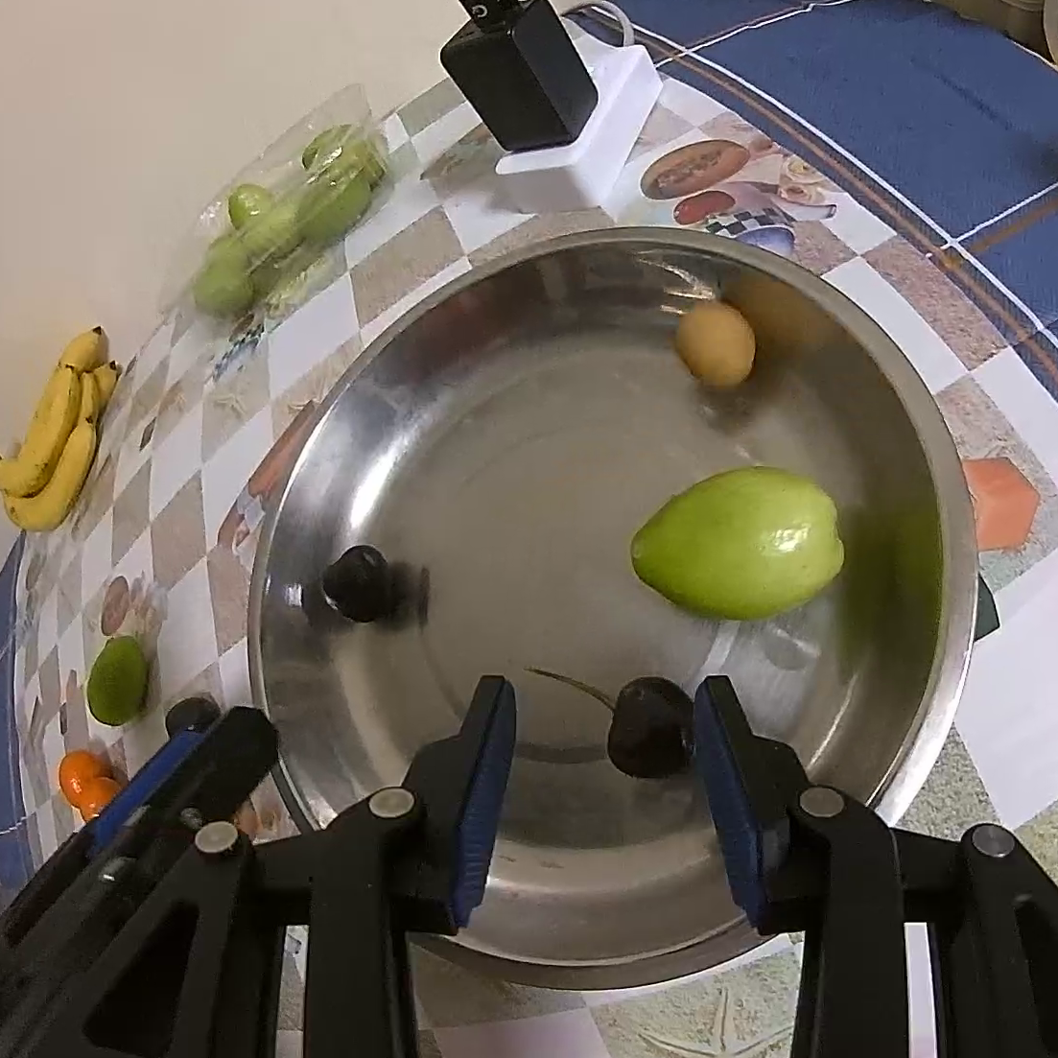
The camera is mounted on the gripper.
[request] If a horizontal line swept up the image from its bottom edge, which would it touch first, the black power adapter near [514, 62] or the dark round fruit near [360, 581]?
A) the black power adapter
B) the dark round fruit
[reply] B) the dark round fruit
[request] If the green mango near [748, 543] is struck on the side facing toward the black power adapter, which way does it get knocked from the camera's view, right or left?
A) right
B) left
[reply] A) right
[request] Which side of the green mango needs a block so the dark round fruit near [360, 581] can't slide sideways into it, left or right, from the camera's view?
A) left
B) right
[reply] A) left
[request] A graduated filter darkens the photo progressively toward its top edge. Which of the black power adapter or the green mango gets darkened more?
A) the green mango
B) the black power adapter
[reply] B) the black power adapter
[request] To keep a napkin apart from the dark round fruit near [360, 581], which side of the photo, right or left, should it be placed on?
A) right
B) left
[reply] A) right
